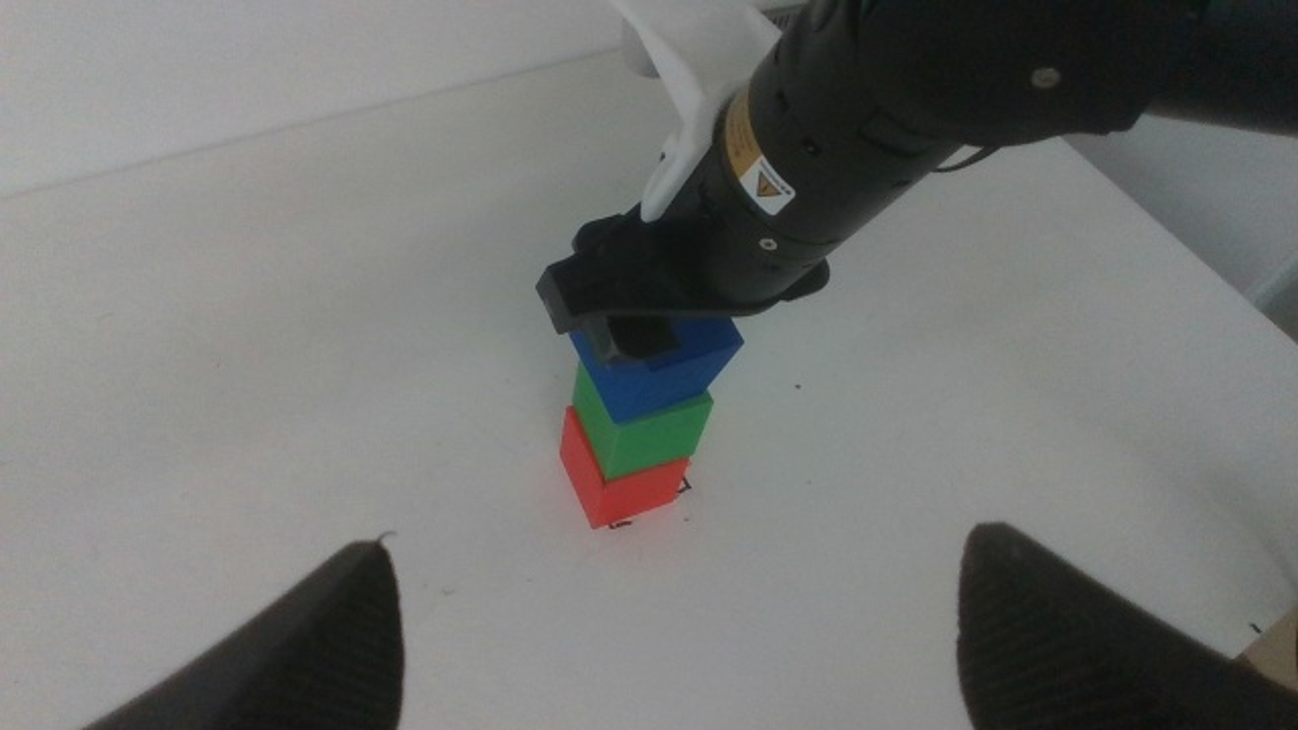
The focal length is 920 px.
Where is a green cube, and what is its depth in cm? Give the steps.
Position in the image: (645, 443)
Edges: (579, 419), (696, 445)
Span in pixels = sqrt((696 - 579)^2 + (445 - 419)^2) = 120 px
Real span ≈ 5.9 cm
Depth = focal length * real span / span in pixels = 920 * 5.9 / 120 = 45.2 cm
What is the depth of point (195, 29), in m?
0.547
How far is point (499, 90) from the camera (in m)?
0.681
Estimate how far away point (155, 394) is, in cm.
50.1
